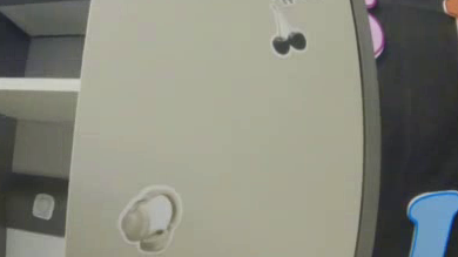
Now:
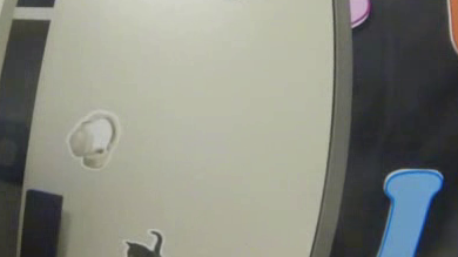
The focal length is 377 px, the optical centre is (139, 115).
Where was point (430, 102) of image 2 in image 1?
[446, 125]
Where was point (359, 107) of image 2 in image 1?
[380, 137]
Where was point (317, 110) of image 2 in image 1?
[352, 165]
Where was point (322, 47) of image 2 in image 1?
[354, 104]
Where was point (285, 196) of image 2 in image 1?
[327, 245]
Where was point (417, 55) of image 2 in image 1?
[431, 81]
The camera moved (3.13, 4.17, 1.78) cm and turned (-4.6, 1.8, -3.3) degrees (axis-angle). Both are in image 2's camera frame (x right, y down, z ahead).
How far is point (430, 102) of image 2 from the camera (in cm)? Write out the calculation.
Match in image 1: (446, 125)
Lens distortion: too large to triangulate
Depth ≈ 61.0 cm
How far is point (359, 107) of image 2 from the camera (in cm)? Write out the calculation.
Match in image 1: (380, 137)
Lens distortion: too large to triangulate
Depth ≈ 64.6 cm
